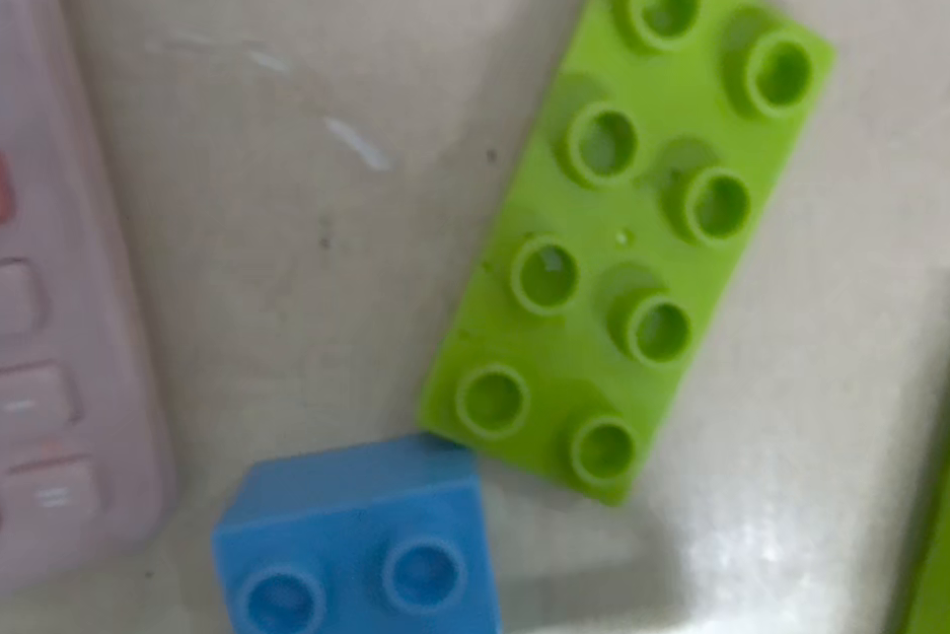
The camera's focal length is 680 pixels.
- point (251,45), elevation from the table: 0.000 meters
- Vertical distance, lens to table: 0.095 meters
